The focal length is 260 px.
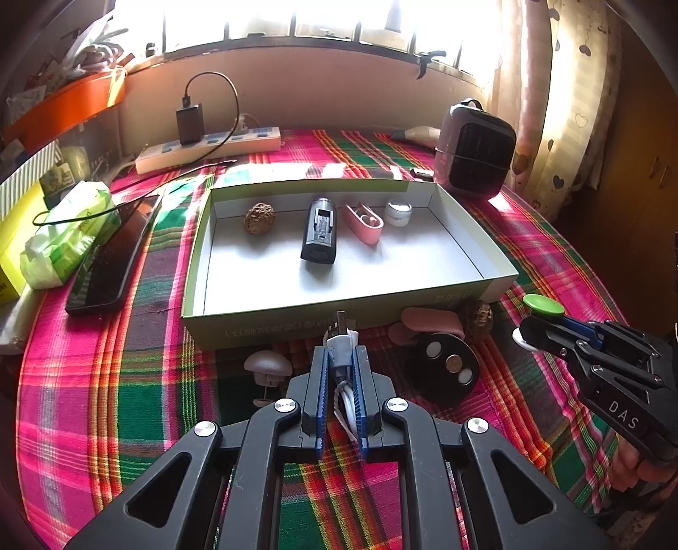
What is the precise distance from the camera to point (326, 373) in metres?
0.100

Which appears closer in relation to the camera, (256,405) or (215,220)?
(256,405)

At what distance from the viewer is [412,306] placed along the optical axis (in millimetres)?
162

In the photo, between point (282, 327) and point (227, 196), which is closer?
point (282, 327)

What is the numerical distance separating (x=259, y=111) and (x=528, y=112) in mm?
567

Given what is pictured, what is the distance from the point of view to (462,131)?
262 millimetres

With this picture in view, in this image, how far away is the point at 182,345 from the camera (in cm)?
14.7

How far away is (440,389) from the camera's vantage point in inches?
5.37

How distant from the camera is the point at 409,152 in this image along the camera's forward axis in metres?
0.454

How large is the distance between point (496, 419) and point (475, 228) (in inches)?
6.72

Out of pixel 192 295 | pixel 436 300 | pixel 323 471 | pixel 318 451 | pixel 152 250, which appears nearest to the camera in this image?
pixel 318 451

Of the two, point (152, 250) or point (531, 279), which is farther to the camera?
point (531, 279)

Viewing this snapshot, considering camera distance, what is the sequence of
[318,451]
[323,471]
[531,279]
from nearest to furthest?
1. [318,451]
2. [323,471]
3. [531,279]

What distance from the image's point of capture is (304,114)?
477 millimetres

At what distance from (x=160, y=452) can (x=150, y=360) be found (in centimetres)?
6.3

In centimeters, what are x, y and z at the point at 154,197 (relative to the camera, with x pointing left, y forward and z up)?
(21.4, 23.5, 10.5)

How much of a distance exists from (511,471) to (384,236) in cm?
21.8

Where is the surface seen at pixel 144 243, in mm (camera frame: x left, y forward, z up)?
(192, 203, 44)

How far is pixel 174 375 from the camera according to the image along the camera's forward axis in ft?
0.435

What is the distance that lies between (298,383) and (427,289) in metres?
0.098

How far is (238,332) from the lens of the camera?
139mm

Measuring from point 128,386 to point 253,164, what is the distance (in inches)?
12.34

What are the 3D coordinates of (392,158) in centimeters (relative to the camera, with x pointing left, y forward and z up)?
(-9.2, 40.6, 22.2)
